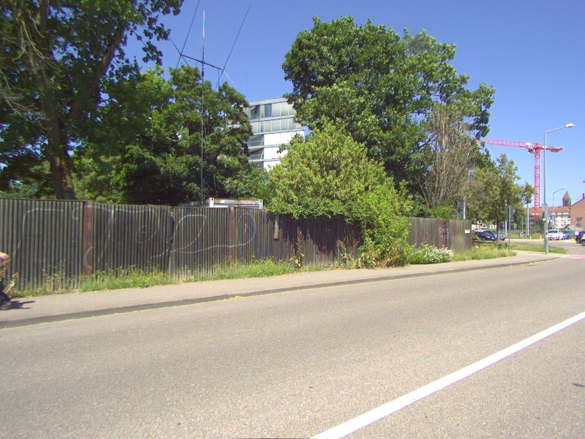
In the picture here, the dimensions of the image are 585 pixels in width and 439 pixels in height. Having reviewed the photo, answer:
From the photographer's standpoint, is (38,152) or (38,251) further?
(38,152)

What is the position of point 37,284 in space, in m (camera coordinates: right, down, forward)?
(-5.67, 1.39, 7.74)

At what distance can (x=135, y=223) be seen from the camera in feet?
29.9

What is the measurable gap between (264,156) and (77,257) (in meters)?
72.8

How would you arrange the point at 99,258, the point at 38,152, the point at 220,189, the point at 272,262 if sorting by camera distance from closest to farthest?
the point at 99,258, the point at 272,262, the point at 38,152, the point at 220,189

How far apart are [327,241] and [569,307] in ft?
25.3

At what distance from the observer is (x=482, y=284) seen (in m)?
10.3

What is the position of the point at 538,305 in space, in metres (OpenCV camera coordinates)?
(4.87, 1.64, 7.35)

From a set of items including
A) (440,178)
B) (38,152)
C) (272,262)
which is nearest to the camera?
(272,262)

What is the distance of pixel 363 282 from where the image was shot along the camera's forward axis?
10.2 meters

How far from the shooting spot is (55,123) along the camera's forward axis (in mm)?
15414

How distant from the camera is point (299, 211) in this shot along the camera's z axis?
492 inches

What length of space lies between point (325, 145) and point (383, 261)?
5.67 meters

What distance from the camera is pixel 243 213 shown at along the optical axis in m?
11.3

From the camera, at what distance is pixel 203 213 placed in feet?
34.1

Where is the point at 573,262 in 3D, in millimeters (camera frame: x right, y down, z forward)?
(12954, 1924, 17211)

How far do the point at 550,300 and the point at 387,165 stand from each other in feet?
48.9

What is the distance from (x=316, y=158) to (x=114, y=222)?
12177mm

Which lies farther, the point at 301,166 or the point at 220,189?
the point at 220,189

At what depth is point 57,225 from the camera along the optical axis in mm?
8120

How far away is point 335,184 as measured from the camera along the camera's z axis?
58.9 ft

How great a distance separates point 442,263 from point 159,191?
77.6 ft
